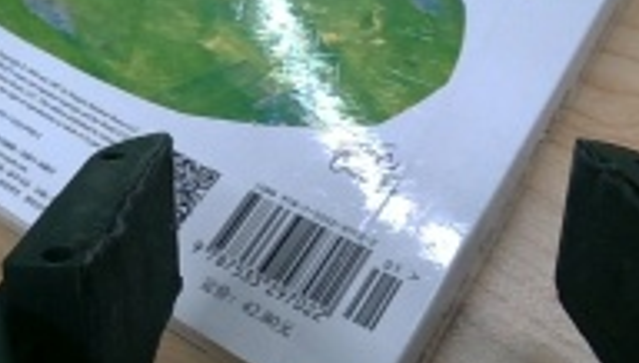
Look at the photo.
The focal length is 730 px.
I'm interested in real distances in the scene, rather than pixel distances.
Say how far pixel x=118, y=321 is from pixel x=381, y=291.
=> My estimate is 0.049 m.
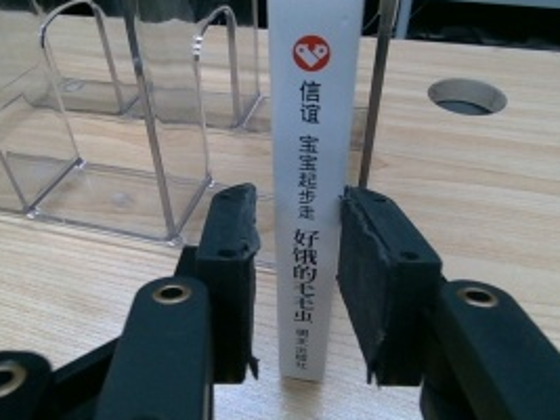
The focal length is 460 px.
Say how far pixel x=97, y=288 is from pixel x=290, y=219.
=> My estimate is 0.131 m.
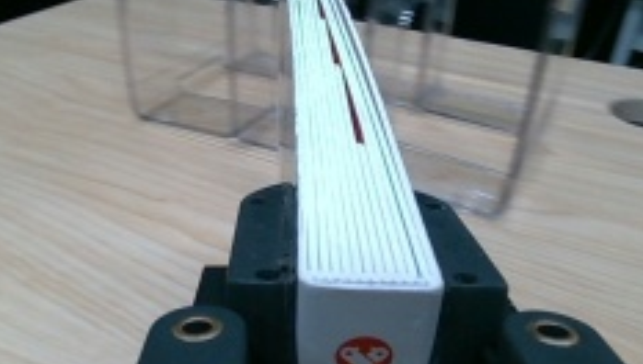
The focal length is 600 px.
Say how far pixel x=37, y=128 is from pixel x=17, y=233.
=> My estimate is 0.118 m.
